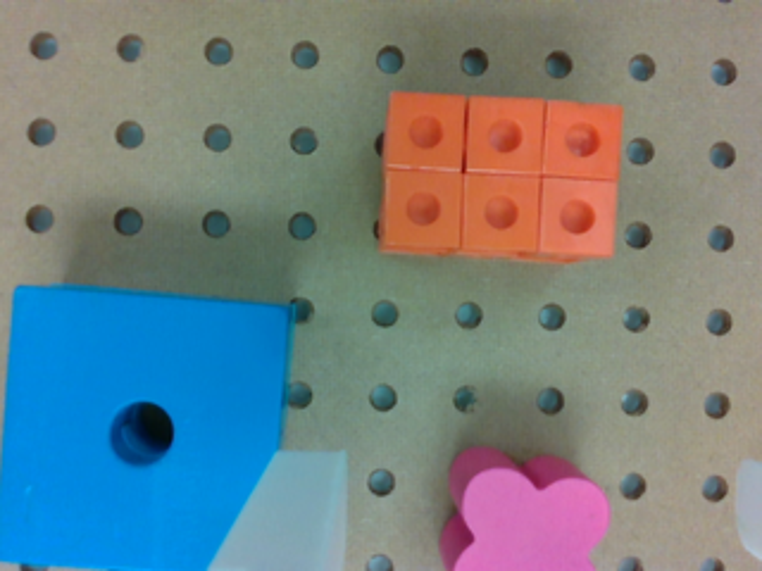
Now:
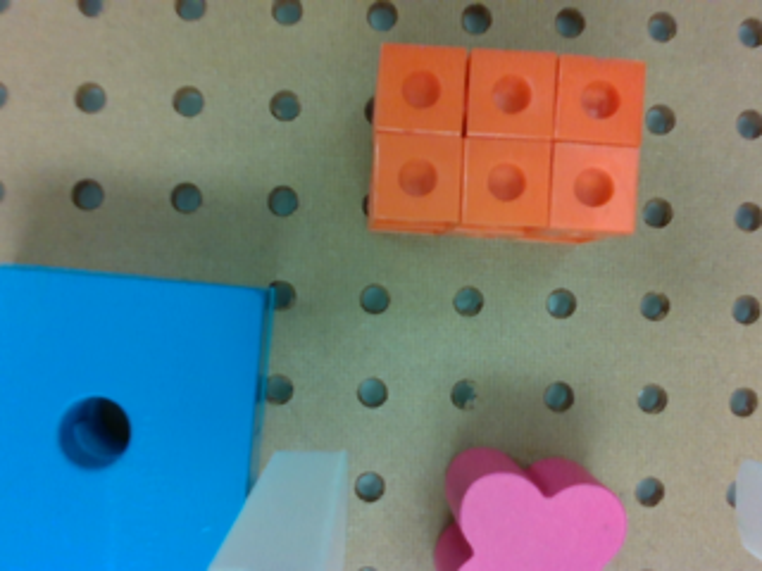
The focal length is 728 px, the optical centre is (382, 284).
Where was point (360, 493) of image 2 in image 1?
[373, 488]
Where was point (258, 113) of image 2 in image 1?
[279, 147]
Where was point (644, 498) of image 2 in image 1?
[627, 492]
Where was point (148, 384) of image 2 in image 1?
[187, 390]
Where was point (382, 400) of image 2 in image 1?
[391, 405]
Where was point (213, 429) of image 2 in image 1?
[244, 430]
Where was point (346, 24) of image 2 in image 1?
[358, 68]
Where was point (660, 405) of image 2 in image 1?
[642, 408]
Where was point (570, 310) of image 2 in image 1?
[560, 323]
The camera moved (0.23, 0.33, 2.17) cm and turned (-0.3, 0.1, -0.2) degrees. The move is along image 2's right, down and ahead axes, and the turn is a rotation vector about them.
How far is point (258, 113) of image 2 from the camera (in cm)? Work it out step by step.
Match in image 1: (279, 147)
Lens distortion: small
Without the rotation = (279, 147) rotated by (0.3, -0.1, 0.2) degrees = (278, 143)
Disparity in y = 143 − 113 = 30 px
Pixels from centre = 143 − 284 = -141 px
Depth = (focal length × move down − pixels from centre × move ahead) ÷ disparity = (728 × 0.33 − (-141) × 2.17) ÷ 30 = (240.24 − (-305.97)) ÷ 30 = 546.21 ÷ 30 = 18.2 cm
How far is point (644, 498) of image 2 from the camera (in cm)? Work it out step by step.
Match in image 1: (627, 492)
Lens distortion: small
Without the rotation = (627, 492) rotated by (0.3, -0.1, 0.2) degrees = (625, 489)
Disparity in x = 625 − 644 = -19 px
Pixels from centre = 625 − 382 = 243 px
Depth = (focal length × move right − pixels from centre × move ahead) ÷ disparity = (728 × 0.23 − 243 × 2.17) ÷ (-19) = (167.44 − 527.31) ÷ (-19) = -359.87 ÷ (-19) = 18.9 cm
